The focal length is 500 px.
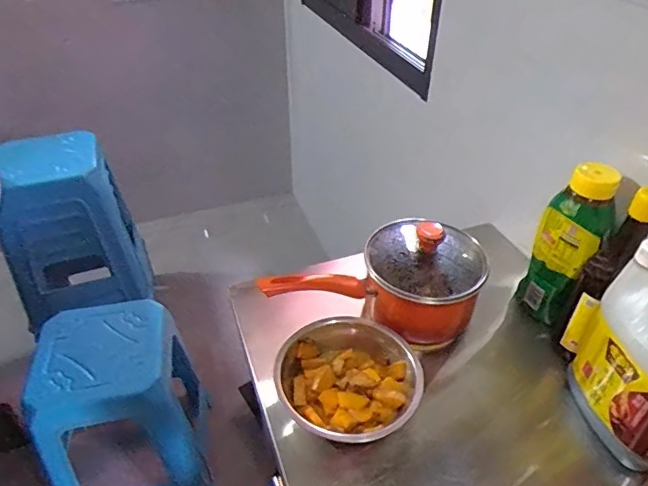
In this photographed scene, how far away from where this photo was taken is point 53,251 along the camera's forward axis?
1.491 metres

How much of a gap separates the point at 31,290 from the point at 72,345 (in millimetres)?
512

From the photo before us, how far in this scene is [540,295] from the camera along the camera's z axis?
2.367ft

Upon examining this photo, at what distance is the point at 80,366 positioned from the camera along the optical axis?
1071 millimetres

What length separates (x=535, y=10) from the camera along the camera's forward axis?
37.52 inches

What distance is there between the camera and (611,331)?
560mm

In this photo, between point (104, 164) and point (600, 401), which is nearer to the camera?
point (600, 401)

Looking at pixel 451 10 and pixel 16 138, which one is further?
pixel 16 138

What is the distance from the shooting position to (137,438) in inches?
49.52

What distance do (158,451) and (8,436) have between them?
0.450m

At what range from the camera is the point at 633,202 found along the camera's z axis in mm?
555

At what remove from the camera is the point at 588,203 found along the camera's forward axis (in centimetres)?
62.6

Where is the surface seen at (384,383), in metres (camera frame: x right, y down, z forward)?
(0.075, 0.174, 0.612)

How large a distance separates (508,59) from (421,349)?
65.7 centimetres

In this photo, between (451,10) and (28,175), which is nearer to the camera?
(451,10)

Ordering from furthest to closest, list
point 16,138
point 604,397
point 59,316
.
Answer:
point 16,138 → point 59,316 → point 604,397

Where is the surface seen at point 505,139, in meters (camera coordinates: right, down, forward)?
(0.419, -0.238, 1.145)

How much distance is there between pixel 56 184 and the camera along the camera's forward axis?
140.0 centimetres

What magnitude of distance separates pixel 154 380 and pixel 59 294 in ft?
2.240

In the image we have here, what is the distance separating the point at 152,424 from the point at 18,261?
0.654 m

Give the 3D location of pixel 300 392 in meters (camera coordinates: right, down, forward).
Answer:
(-0.029, 0.186, 0.617)

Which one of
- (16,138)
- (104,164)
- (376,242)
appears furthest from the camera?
(104,164)

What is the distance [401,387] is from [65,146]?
1.228 m
